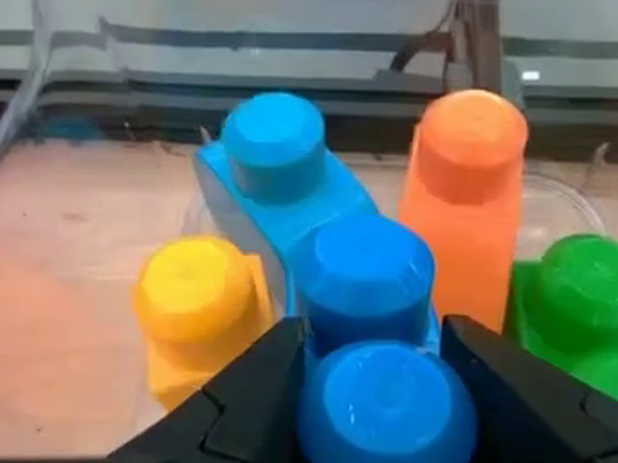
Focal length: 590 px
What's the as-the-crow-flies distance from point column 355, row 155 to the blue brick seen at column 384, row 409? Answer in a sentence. That's roughly 14.8 centimetres.
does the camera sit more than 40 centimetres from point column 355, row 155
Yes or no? No
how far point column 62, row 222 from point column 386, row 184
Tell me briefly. Straight line: 11.7 centimetres.
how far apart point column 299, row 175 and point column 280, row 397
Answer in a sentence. The distance is about 8.2 centimetres.
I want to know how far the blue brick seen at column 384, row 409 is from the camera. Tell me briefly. About 7.8 centimetres from the camera.
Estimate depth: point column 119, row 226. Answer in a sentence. That's 20.6 centimetres.
